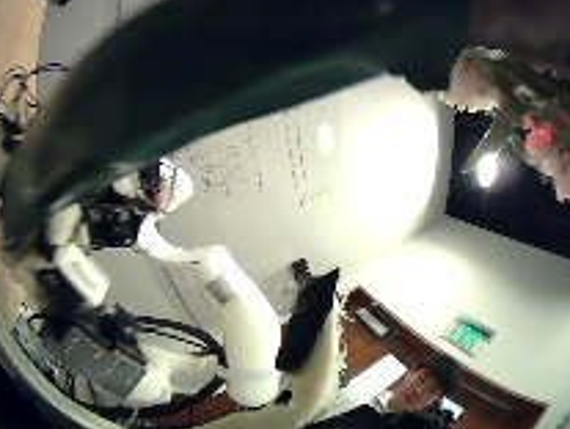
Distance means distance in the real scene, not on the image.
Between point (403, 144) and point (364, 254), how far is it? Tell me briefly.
approx 0.96 m
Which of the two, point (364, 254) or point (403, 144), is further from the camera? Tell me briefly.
The farther one is point (364, 254).
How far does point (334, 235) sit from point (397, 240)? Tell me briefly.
Close to 0.78 m.
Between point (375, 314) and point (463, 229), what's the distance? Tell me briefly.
1.28 m or so.
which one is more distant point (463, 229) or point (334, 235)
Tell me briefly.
Farther: point (463, 229)
